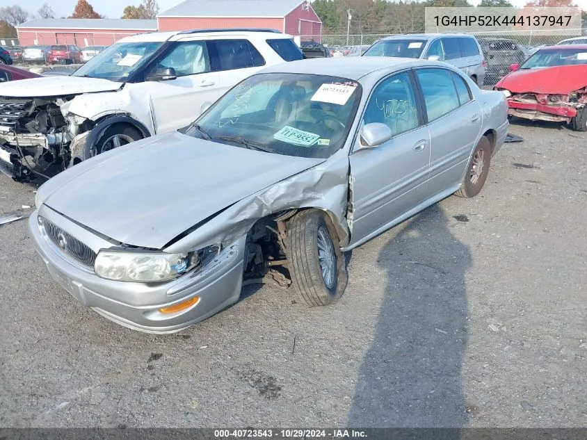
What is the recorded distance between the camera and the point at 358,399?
2689 millimetres

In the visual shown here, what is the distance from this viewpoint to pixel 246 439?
2.46 m

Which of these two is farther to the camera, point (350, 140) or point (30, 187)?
point (30, 187)

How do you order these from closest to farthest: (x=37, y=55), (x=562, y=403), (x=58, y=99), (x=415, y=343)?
(x=562, y=403) → (x=415, y=343) → (x=58, y=99) → (x=37, y=55)

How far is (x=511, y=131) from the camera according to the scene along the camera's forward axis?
32.6 ft

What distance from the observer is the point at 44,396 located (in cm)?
270

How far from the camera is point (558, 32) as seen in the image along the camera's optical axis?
24363 millimetres

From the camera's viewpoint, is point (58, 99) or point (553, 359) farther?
point (58, 99)

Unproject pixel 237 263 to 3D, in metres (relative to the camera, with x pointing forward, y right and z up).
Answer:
(2.88, -0.35, -0.27)

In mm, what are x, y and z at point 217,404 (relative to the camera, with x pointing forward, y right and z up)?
(2655, -434, -1050)

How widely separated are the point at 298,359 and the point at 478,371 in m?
1.13

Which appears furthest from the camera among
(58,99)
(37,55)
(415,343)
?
(37,55)

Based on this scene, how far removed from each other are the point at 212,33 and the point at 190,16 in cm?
3930

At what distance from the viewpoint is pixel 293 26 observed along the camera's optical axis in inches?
1726

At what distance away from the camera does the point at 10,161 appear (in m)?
5.69

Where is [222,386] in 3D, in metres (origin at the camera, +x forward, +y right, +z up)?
(2.78, -0.43, -1.00)

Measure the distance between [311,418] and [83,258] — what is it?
1645 millimetres

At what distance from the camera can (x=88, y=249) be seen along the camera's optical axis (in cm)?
279

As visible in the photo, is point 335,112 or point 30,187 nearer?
point 335,112

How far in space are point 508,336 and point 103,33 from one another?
55.3 meters

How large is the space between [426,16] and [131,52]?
111 ft

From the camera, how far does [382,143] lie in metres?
3.58

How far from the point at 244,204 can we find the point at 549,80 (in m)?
8.97
